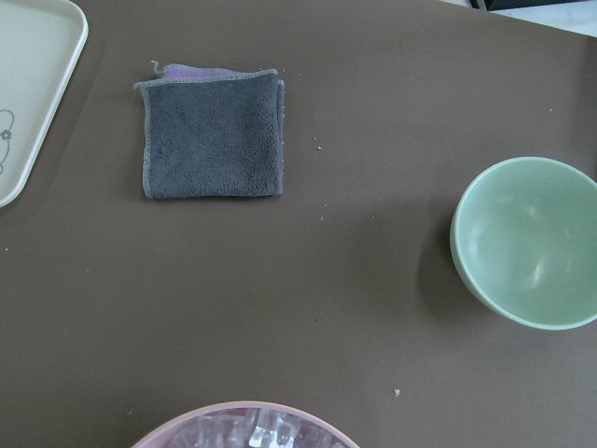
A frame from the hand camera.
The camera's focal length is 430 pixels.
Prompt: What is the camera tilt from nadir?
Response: about 14°

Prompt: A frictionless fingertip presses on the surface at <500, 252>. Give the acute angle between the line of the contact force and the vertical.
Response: about 4°

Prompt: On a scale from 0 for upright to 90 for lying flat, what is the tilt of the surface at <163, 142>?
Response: about 87°

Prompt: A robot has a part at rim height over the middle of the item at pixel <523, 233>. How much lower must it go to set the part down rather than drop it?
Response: about 47 millimeters

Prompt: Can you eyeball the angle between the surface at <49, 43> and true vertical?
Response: about 89°

